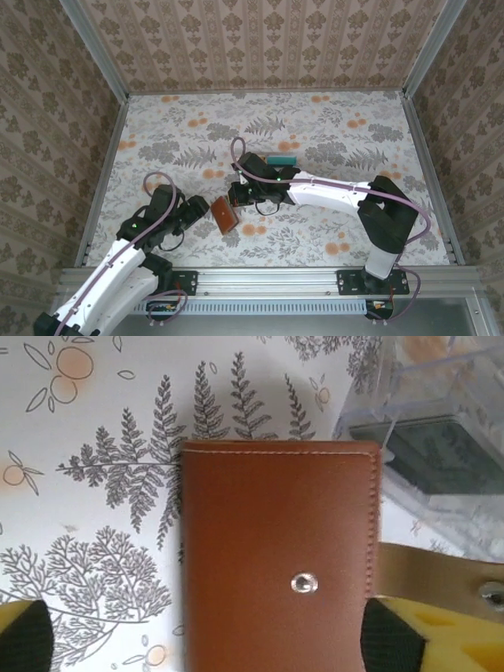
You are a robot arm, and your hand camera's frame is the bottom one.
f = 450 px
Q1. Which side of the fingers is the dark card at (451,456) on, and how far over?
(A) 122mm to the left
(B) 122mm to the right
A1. (B)

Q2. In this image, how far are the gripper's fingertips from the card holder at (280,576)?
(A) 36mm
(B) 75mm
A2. (B)

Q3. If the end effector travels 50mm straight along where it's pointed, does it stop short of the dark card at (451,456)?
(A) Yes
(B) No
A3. (A)

